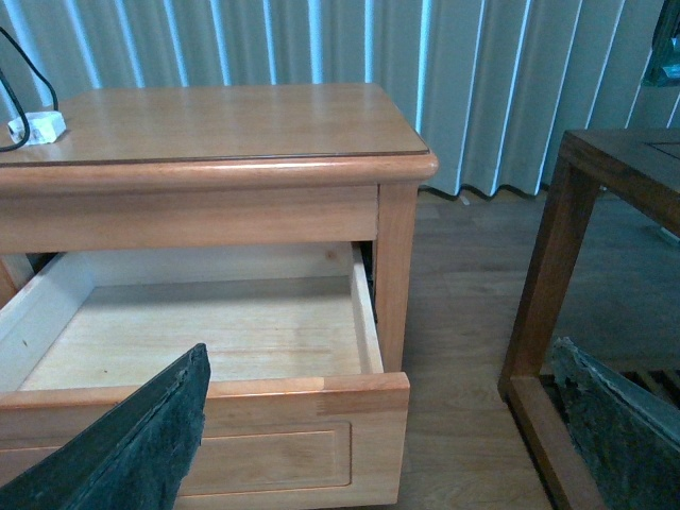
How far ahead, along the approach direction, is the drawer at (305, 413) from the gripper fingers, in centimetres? 11.7 cm
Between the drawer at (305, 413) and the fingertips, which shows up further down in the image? the drawer at (305, 413)
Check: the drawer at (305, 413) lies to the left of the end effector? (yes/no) yes
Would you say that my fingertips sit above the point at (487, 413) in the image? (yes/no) yes
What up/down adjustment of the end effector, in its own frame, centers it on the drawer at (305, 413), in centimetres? down 16.1 cm
